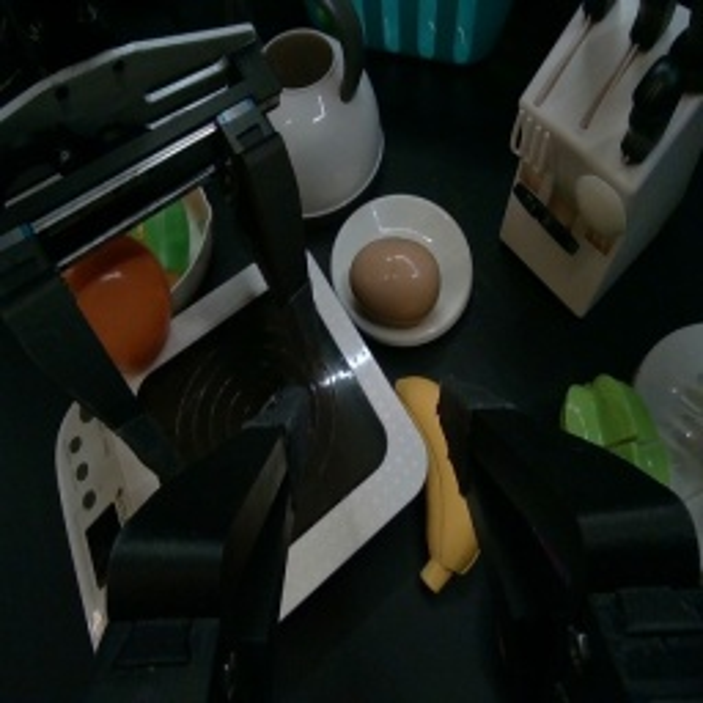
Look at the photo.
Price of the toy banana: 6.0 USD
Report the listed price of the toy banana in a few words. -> 6.0 USD
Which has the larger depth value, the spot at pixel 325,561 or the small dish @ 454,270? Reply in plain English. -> Probably the small dish @ 454,270.
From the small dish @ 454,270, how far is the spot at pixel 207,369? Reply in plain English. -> About 0.157 metres apart.
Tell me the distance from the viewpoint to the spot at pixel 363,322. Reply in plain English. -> Around 0.263 metres.
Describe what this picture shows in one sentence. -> A dark tabletop holds toy-like kitchen items, including a brown egg on a white dish, a yellow banana, a white kettle-like pot, a knife block and a black-and-white cooktop, with black gripper parts in view.
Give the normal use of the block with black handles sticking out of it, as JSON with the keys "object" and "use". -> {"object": "knife block", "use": "storing kitchen knives"}
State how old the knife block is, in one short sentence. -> The photo can't tell me how old the knife block is.
